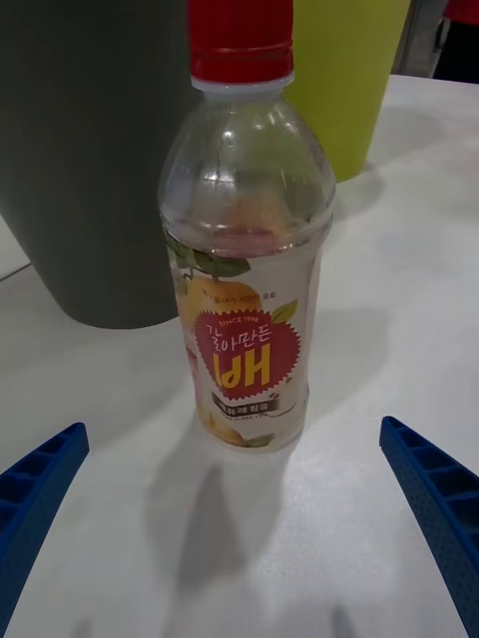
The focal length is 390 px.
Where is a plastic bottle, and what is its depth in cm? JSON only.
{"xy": [244, 239], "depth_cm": 12.9}
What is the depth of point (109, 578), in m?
0.19
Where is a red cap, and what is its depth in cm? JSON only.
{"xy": [241, 40], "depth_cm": 10.5}
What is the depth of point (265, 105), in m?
0.12
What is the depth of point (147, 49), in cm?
18.3
